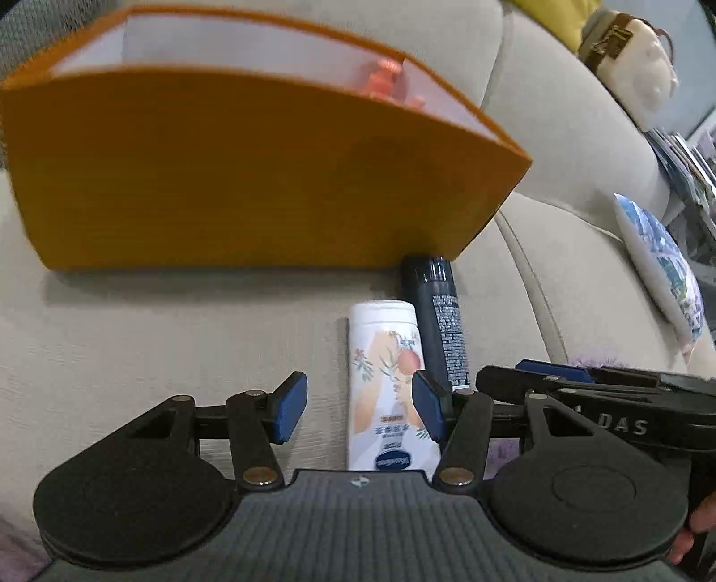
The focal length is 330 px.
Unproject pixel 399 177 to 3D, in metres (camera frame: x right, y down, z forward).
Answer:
(0.023, -0.061, 0.168)

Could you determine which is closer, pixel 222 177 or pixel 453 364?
pixel 222 177

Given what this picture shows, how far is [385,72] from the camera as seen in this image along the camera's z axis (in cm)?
26.9

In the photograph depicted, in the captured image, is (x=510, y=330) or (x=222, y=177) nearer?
(x=222, y=177)

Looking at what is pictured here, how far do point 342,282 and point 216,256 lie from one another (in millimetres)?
90

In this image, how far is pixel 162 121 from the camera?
0.331 feet

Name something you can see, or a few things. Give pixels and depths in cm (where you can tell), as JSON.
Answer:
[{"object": "dark blue spray can", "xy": [440, 322], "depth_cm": 20.9}, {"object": "orange box", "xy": [250, 178], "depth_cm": 14.2}, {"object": "blue-patterned cushion", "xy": [662, 268]}, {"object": "white bottle", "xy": [385, 379]}, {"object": "cream bag", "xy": [630, 76]}]

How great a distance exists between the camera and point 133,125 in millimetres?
96

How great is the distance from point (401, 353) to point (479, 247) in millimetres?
201

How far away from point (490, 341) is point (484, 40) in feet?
1.22

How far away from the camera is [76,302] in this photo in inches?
5.78

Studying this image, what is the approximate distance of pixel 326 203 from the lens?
17.1 centimetres

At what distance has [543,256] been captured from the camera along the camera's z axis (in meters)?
0.38

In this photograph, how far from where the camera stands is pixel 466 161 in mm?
167

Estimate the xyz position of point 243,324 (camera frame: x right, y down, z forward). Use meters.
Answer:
(-0.067, 0.019, 0.191)

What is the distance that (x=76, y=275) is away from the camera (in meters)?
0.15

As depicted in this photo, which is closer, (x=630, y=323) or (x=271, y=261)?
(x=271, y=261)

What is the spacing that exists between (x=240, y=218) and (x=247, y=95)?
0.07 metres
